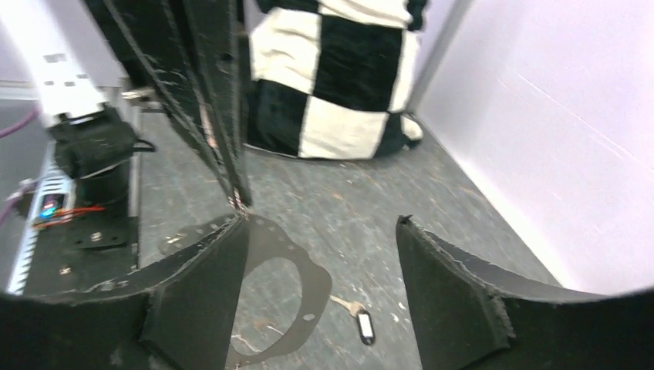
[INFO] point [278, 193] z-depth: 23.7 inches.
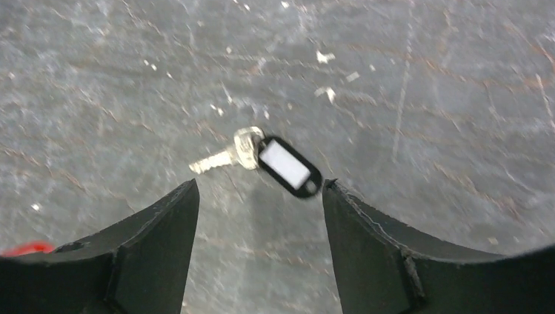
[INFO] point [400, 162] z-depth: 7.6 inches.
